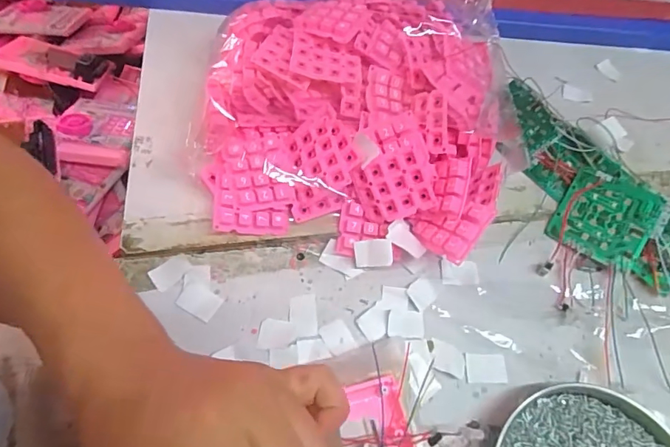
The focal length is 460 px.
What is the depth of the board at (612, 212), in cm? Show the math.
Endpoints: (565, 192), (653, 236)
Real size ≈ 8.3 cm
Size in the image = sqrt((653 - 565)^2 + (236 - 192)^2) = 98 px
Depth = focal length * real size / size in the image = 460 * 8.3 / 98 = 39.0 cm
